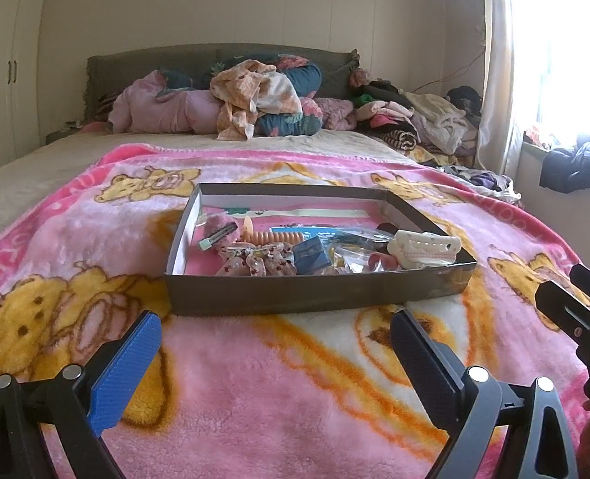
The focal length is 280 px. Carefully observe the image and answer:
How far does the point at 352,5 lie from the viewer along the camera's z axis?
67.29 inches

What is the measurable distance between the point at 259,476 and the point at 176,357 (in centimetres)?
9.8

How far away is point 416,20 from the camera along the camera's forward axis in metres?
1.777

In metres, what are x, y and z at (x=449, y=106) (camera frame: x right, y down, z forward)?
(1.133, -0.945, 1.642)

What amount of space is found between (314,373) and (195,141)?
3.431ft

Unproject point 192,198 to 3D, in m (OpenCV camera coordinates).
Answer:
(-0.130, -0.052, 0.339)

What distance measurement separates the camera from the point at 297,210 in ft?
1.347

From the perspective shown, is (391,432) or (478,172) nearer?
(391,432)

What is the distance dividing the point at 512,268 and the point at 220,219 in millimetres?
392

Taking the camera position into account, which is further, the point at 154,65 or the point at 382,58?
the point at 382,58

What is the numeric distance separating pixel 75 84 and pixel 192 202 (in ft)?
8.268

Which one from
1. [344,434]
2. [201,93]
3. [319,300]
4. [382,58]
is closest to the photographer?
[344,434]

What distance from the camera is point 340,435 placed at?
13.6cm

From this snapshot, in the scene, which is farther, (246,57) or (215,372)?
(246,57)

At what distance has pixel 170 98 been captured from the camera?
115.1 cm

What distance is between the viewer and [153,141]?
3.376 feet

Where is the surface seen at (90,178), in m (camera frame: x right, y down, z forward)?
(-0.422, -0.129, 0.464)

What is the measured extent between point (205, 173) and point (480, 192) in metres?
1.325

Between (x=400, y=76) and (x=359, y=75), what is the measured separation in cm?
54.3

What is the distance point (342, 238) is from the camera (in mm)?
325

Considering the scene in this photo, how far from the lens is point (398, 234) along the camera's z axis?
25.3 cm

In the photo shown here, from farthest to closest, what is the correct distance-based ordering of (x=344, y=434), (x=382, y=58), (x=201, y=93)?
(x=382, y=58)
(x=201, y=93)
(x=344, y=434)

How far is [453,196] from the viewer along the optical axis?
1.955 feet
